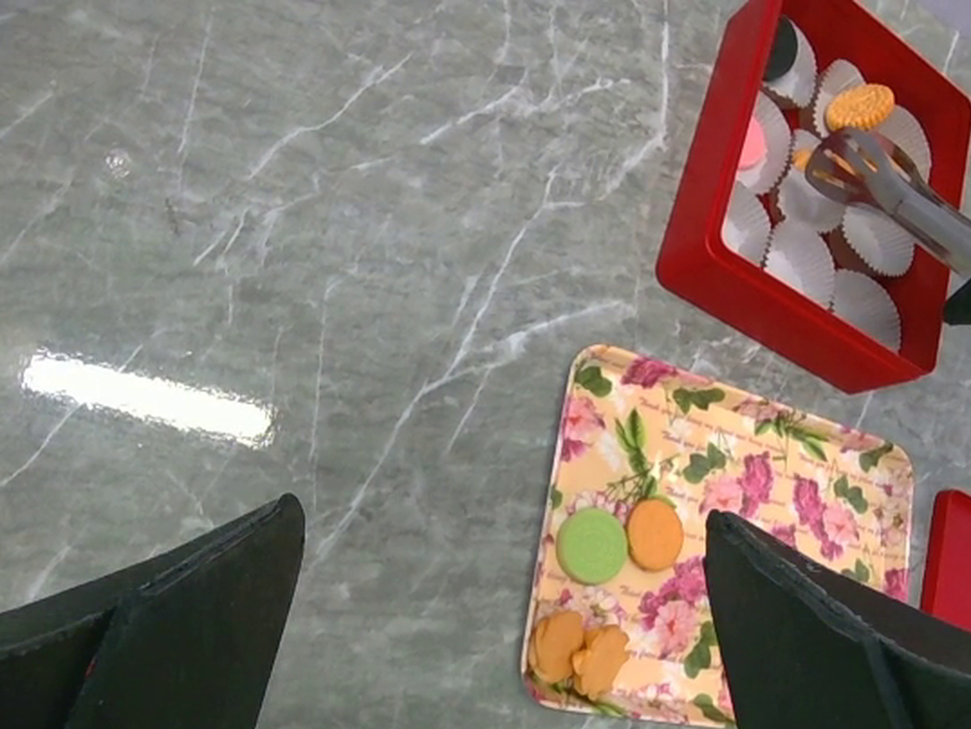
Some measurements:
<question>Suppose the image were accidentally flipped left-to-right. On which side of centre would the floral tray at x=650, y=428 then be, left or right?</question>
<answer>Left.</answer>
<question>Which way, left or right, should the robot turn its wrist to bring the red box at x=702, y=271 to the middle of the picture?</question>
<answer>Right.</answer>
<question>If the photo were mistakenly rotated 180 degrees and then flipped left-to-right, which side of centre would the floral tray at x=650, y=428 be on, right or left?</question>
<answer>Right.</answer>
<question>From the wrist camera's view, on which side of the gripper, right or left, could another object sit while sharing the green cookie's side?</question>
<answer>Right.</answer>
